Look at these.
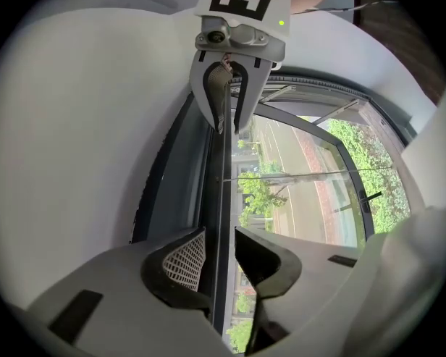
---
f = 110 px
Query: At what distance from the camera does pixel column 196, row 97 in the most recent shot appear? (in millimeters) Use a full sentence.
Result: The depth of pixel column 196, row 97 in the most recent shot is 126mm.
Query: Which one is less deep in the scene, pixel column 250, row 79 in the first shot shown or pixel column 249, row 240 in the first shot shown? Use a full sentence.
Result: Out of pixel column 250, row 79 in the first shot shown and pixel column 249, row 240 in the first shot shown, closest to the camera is pixel column 249, row 240 in the first shot shown.
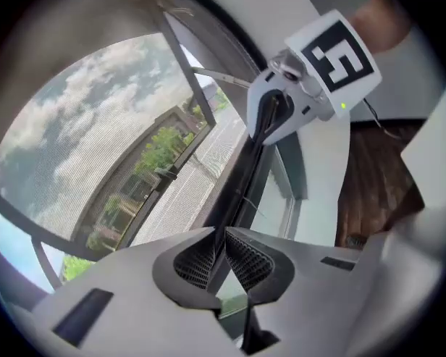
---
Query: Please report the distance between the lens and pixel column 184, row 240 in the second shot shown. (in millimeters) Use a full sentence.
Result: Relative to the camera, pixel column 184, row 240 in the second shot shown sits at a depth of 74mm.
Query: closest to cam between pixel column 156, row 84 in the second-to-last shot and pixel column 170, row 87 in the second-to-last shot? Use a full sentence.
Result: Of pixel column 156, row 84 in the second-to-last shot and pixel column 170, row 87 in the second-to-last shot, nearest the camera position is pixel column 156, row 84 in the second-to-last shot.
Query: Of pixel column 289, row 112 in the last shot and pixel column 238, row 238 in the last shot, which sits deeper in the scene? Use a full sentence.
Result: In terms of distance to the camera, between pixel column 289, row 112 in the last shot and pixel column 238, row 238 in the last shot the larger belongs to pixel column 289, row 112 in the last shot.
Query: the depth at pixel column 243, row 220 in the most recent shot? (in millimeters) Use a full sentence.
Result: Pixel column 243, row 220 in the most recent shot lies at roughly 176mm from the camera.
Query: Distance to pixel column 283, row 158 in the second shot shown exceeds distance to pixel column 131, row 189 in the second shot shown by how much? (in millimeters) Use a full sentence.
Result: The distance from the camera to pixel column 283, row 158 in the second shot shown exceeds that to pixel column 131, row 189 in the second shot shown by 261mm.
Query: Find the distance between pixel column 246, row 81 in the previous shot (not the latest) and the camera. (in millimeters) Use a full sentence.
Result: Along the camera's viewing axis, pixel column 246, row 81 in the previous shot (not the latest) is 105mm out.
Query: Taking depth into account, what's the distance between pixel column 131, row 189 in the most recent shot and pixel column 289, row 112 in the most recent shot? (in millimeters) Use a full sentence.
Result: Pixel column 289, row 112 in the most recent shot lies at a distance from pixel column 131, row 189 in the most recent shot of about 486mm.
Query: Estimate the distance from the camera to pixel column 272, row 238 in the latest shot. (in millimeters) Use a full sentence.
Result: The estimated depth of pixel column 272, row 238 in the latest shot from the camera is 71mm.
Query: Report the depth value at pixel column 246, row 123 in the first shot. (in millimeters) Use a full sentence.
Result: The distance from the camera to pixel column 246, row 123 in the first shot comes out to 135mm.
